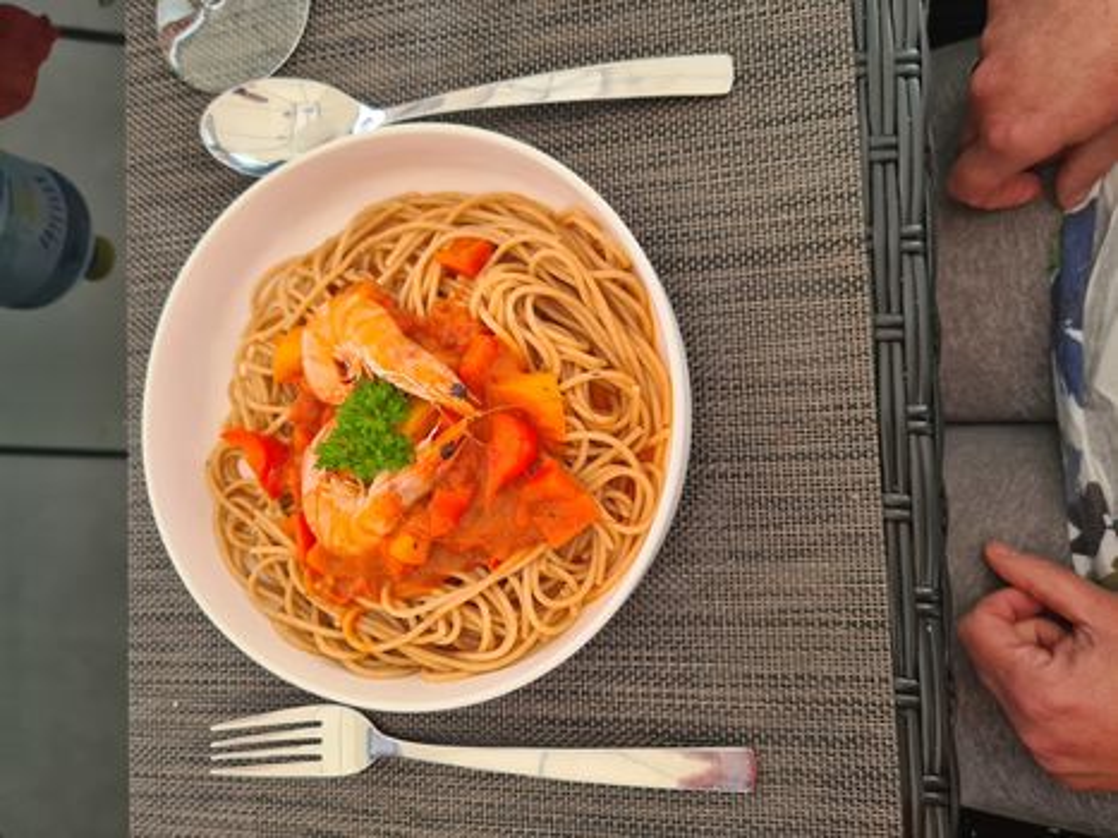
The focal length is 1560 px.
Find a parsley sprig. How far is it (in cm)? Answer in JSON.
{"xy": [367, 434], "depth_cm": 55.7}
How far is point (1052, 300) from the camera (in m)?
0.67
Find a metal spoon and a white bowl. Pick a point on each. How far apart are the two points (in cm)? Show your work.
Metal spoon: pixel (331, 113), depth ≈ 61.0 cm
White bowl: pixel (223, 322), depth ≈ 61.0 cm
Difference in the image plane ≈ 9.1 cm
Depth difference = 61.0 - 61.0 = 0.0 cm
Straight-line distance = √(difference in the image plane² + depth difference²) = √(9.1² + 0.0²) = 9.1 cm
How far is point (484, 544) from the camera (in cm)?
57.8
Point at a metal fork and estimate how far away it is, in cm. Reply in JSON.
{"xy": [365, 743], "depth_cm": 59.1}
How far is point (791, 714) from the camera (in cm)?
55.7
